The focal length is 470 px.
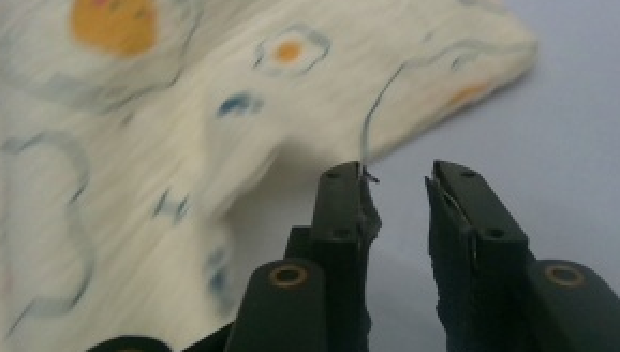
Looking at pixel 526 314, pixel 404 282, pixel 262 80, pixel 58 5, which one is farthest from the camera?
pixel 58 5

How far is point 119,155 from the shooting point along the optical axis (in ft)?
0.59

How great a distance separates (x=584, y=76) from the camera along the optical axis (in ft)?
0.52

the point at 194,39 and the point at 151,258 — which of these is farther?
the point at 194,39

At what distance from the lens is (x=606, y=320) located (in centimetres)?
5.7

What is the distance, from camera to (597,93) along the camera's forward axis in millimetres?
154

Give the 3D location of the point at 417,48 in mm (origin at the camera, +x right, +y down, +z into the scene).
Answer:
(41, -49, 174)

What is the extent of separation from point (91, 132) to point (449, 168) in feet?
0.47

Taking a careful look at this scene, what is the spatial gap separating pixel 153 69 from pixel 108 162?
4.4 centimetres

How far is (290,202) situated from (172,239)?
0.131 feet

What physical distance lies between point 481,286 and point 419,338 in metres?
0.07

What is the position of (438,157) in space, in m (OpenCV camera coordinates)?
(0.044, -0.006, 0.154)

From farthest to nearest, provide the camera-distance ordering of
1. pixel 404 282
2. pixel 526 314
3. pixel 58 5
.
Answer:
1. pixel 58 5
2. pixel 404 282
3. pixel 526 314

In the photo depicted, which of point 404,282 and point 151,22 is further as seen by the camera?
point 151,22

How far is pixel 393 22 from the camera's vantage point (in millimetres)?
181

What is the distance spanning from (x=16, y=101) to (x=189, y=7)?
0.263ft

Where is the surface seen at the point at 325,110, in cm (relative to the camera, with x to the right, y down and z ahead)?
(0.6, -2.3, 16.6)

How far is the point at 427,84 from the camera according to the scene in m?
0.17

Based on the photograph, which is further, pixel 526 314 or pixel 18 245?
pixel 18 245

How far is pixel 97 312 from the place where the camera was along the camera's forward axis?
14.2 cm

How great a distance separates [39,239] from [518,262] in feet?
0.51

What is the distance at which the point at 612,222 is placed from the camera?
13.2cm

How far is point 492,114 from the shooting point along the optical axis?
15.9 cm
